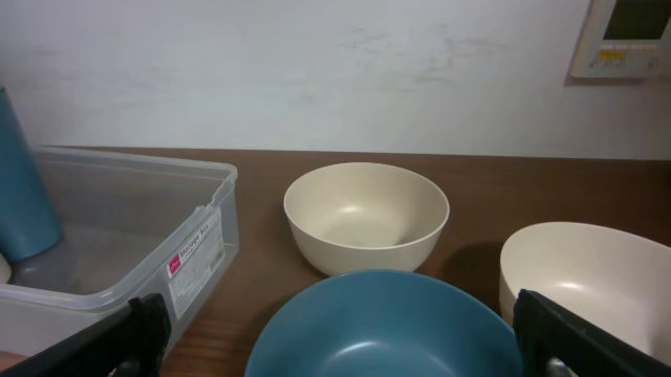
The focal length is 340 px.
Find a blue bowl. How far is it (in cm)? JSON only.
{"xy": [388, 324], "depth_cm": 26.3}
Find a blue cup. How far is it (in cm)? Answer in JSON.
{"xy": [28, 220], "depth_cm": 35.6}
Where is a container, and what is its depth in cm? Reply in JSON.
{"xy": [145, 207], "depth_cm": 37.9}
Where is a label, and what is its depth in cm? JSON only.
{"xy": [192, 266], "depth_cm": 26.8}
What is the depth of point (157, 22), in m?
0.549
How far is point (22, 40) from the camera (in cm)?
57.5
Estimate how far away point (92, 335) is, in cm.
6.9
